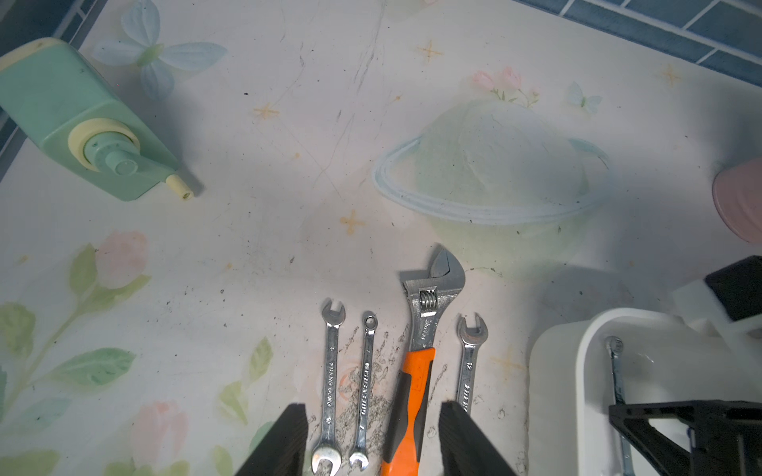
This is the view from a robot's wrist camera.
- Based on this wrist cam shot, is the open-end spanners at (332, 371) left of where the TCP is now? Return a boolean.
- True
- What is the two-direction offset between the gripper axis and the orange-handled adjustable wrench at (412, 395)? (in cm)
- To line the gripper up with the orange-handled adjustable wrench at (412, 395) in its own frame, it should move 3 cm right and 10 cm down.
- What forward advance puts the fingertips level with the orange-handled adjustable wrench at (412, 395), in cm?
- Something like 8 cm.
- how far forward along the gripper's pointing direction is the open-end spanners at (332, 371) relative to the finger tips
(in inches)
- The open-end spanners at (332, 371): 4 in.
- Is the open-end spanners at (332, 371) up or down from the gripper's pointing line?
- To aim directly at the open-end spanners at (332, 371), the end effector must shift, in its own frame, down.
